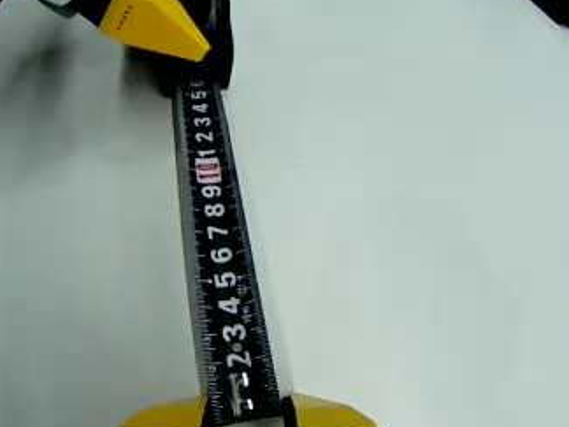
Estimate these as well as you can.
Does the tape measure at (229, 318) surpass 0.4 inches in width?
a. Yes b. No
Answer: a
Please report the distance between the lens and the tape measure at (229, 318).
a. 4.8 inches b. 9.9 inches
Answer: a
